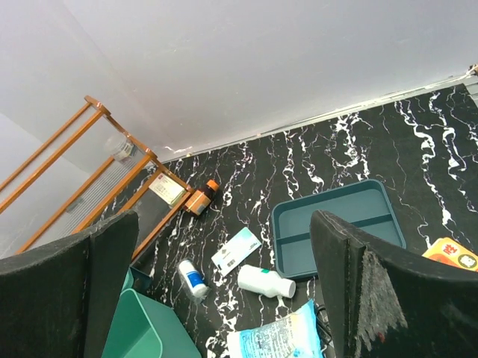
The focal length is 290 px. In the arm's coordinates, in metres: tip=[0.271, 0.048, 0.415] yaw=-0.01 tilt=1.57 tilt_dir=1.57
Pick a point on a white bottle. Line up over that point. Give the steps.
White bottle: pixel (258, 280)
Where the gripper would land: (355, 346)
Gap right in the image: about -0.131 m
Gap up in the image: about 0.111 m
Image right, in the arm's axes = (cos(yaw), sin(yaw)) = (cos(-0.01), sin(-0.01)) = (1.000, -0.010)
Image up, in the arm's axes = (-sin(yaw), cos(yaw)) = (0.010, 1.000)
Move = gap right * image right + gap up * image up = -0.131 * (1.000, -0.010) + 0.111 * (0.010, 1.000) = (-0.130, 0.112) m
Target = tip + move = (0.271, 0.048) + (-0.130, 0.112) = (0.141, 0.160) m
Distance to move = sqrt((-0.130)^2 + 0.112^2) = 0.172 m
Lined up before the move (within 0.02 m)? 0.172 >= 0.02, so no
